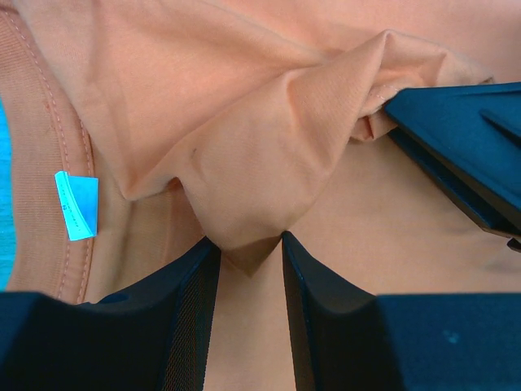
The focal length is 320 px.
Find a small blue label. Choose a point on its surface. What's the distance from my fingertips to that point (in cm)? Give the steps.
Where the fingertips would meet: pixel (250, 234), depth ~ 14.9 cm
Small blue label: pixel (77, 205), depth ~ 12.7 cm
Ahead = object depth - fingertip depth = 12.7 - 14.9 = -2.2 cm
Right of the fingertips ~ -6.9 cm
Down from the fingertips ~ -1.4 cm
Straight-line distance = sqrt(ahead**2 + right**2 + down**2) = sqrt((-2.2)**2 + (-6.9)**2 + (-1.4)**2) = 7.4 cm
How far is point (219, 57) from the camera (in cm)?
14.4
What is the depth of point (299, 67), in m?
0.153
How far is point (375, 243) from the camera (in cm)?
18.7
